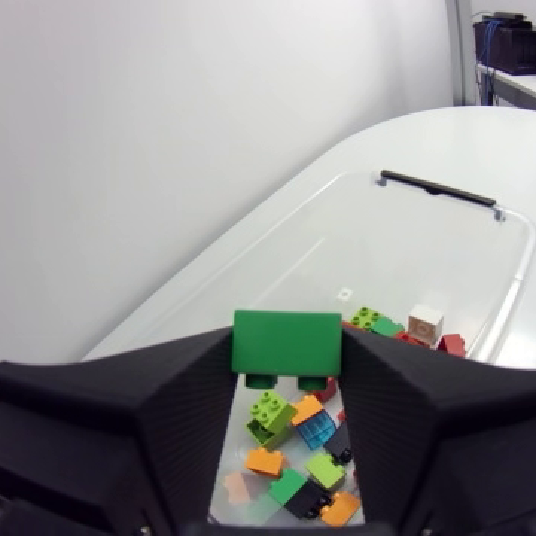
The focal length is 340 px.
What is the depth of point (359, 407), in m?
0.07
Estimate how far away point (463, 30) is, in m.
0.70
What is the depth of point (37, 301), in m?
0.38
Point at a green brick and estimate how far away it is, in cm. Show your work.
Location: (288, 343)
Edges: (285, 375), (287, 311)
Apparent size = sqrt((287 - 285)^2 + (375 - 311)^2) = 64 px
Actual size ≈ 1.8 cm
Depth = focal length * actual size / apparent size = 340 * 1.8 / 64 = 9.6 cm
